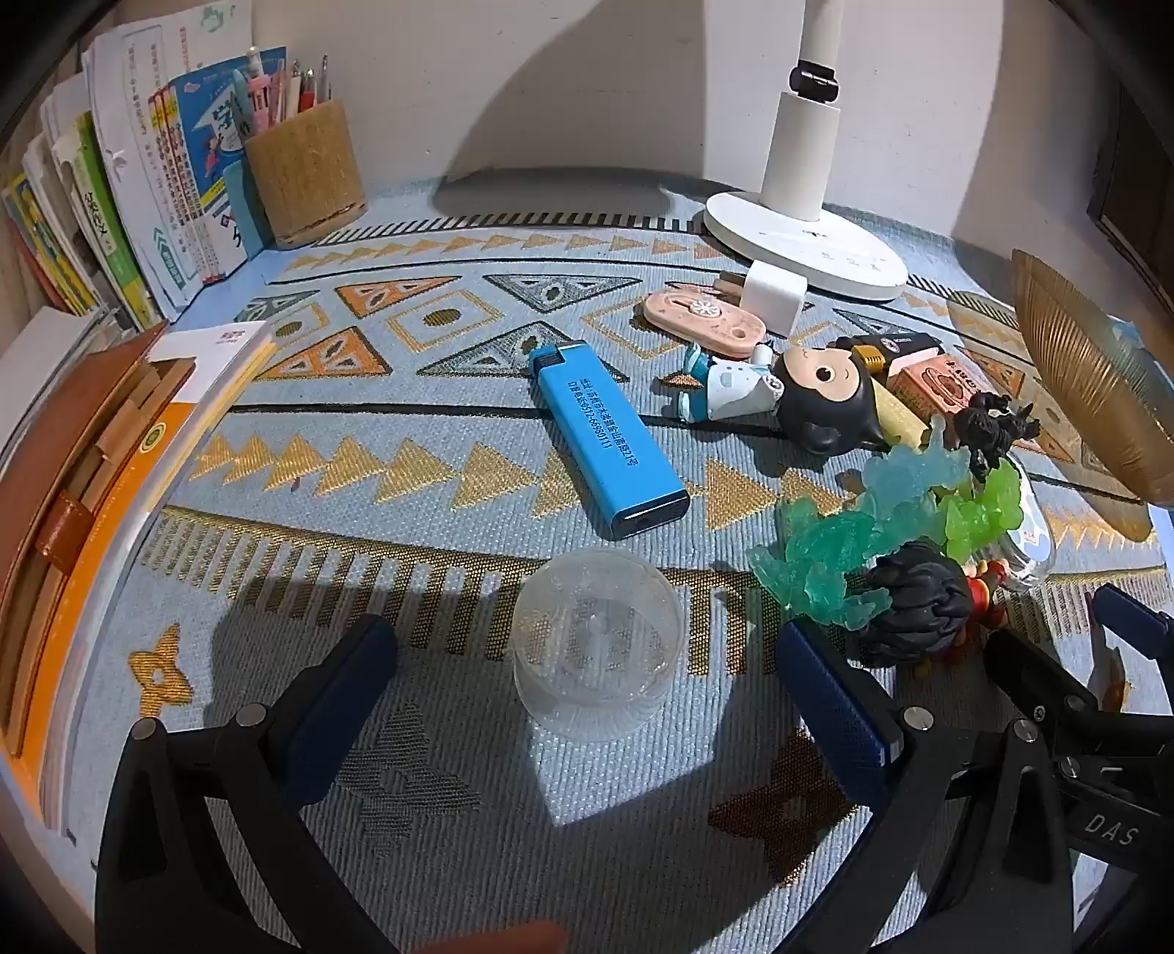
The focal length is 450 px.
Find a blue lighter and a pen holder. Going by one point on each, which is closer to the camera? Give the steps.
Blue lighter: at (610, 440), depth ≈ 13.7 cm
Pen holder: at (304, 177), depth ≈ 24.9 cm
Compare the depths: 13.7 < 24.9
Answer: blue lighter
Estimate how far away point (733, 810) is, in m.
0.085
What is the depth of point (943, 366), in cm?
16.0
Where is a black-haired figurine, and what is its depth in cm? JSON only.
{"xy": [821, 395], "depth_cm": 12.5}
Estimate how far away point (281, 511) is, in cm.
13.5
